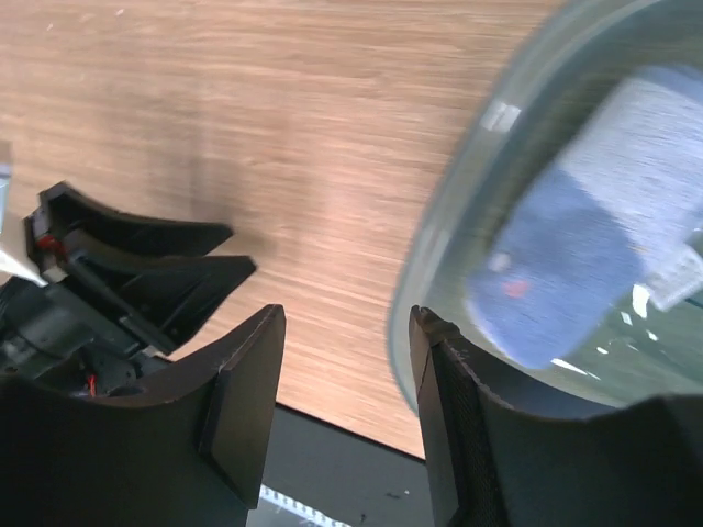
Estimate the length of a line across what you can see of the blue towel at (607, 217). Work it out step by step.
Real span ≈ 6.6 cm
Endpoints: (549, 167), (662, 266)
Span in the image = √((662 - 549)² + (266 - 167)²) = 150 px
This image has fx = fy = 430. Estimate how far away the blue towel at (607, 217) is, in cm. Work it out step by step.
Distance = focal length × real span / span in the image = 430 × 6.6 / 150 = 18.9 cm
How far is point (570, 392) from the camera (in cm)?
28.4
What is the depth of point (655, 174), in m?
0.176
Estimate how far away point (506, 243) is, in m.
0.215
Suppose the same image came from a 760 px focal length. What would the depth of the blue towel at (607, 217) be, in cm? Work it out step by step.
Distance = focal length × real span / span in the image = 760 × 6.6 / 150 = 33.4 cm
